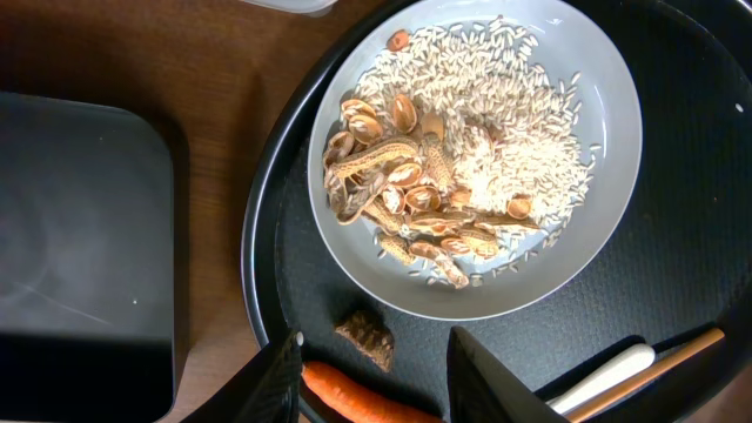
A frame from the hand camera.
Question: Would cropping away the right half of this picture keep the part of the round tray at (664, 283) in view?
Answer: no

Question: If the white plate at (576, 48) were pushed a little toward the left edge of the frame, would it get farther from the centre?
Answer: no

